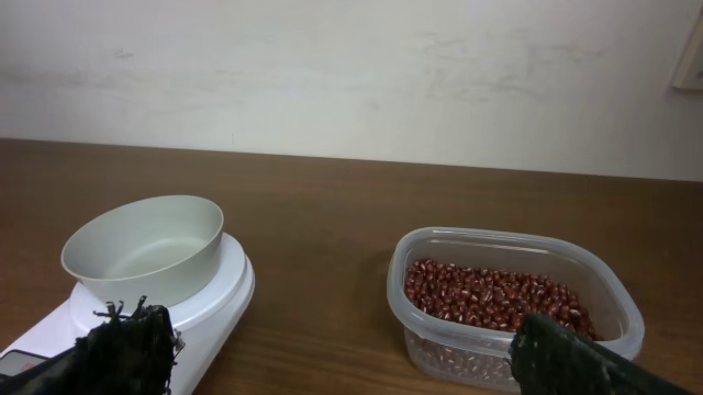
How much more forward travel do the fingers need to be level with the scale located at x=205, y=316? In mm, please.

Close to 144 mm.

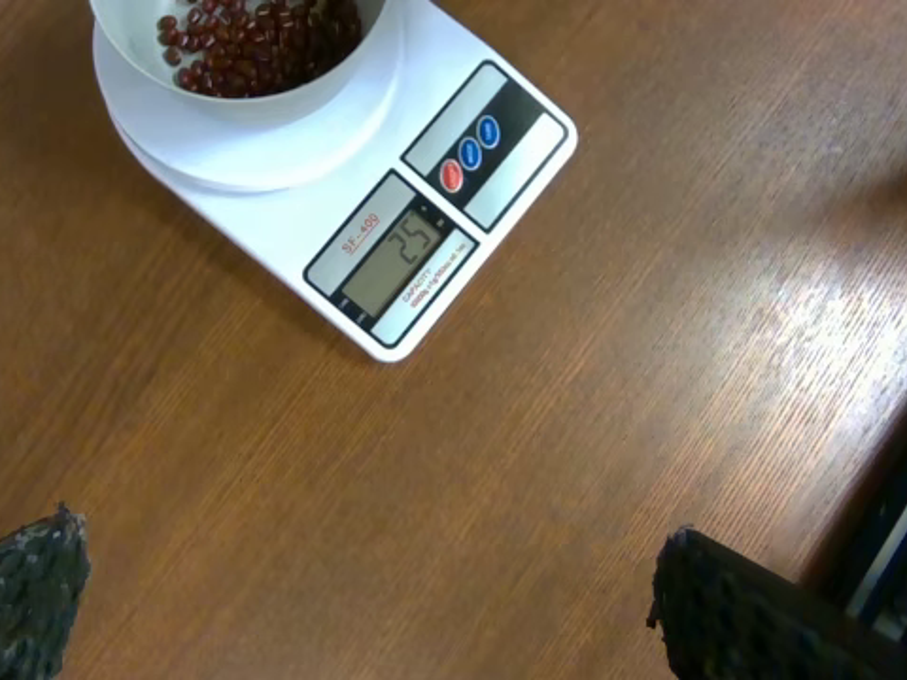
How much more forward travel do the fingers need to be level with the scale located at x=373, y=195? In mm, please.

Close to 220 mm.

